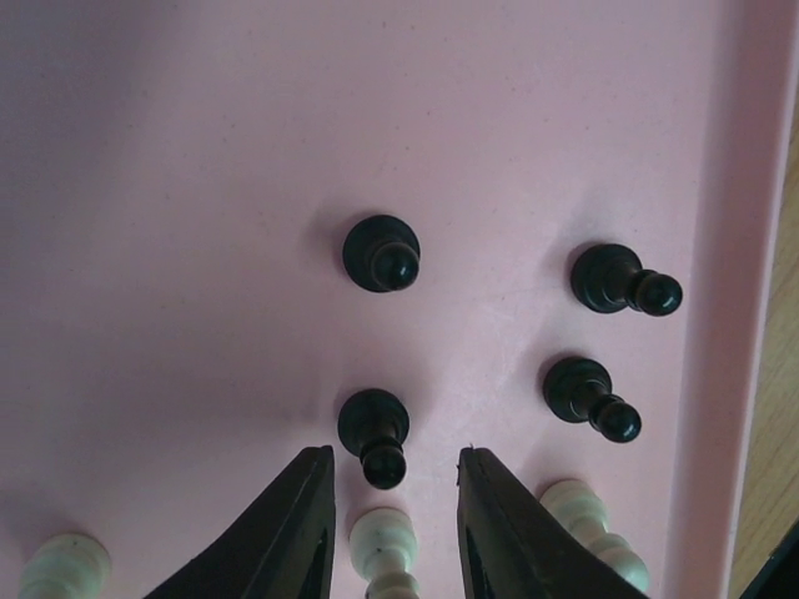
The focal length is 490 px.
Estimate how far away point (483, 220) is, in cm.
10.4
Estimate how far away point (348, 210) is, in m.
0.100
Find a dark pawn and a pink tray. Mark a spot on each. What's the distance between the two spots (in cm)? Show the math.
Dark pawn: pixel (612, 281), depth ≈ 10.3 cm
Pink tray: pixel (197, 146), depth ≈ 9.3 cm
Difference in the image plane ≈ 8.7 cm
Depth difference = 10.3 - 9.3 = 1.0 cm
Straight-line distance = sqrt(difference in the image plane^2 + depth difference^2) = sqrt(8.7^2 + 1.0^2) = 8.8 cm
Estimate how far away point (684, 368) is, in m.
0.120
